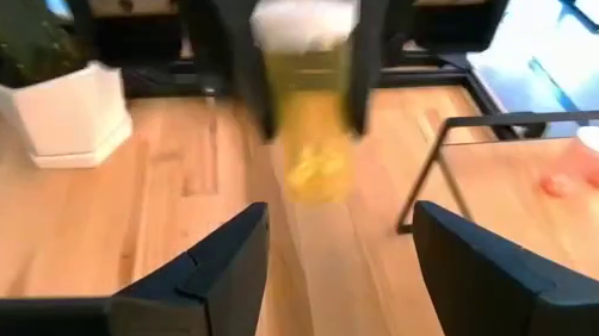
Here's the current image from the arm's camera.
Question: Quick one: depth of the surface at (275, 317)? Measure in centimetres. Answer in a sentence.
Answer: I'd say 38.6 cm.

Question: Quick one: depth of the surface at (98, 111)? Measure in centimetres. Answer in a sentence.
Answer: I'd say 43.5 cm.

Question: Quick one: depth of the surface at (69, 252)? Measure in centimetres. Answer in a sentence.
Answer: I'd say 41.1 cm.

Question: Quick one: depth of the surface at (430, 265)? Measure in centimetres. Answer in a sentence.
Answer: I'd say 9.5 cm.

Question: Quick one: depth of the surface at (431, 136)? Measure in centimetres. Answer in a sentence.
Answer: I'd say 55.6 cm.

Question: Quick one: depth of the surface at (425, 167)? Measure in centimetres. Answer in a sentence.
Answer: I'd say 36.8 cm.

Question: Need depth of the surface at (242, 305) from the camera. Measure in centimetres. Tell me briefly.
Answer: 8.0 cm or so.

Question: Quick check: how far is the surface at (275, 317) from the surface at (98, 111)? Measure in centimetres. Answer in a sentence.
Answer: It comes to 29.6 cm.

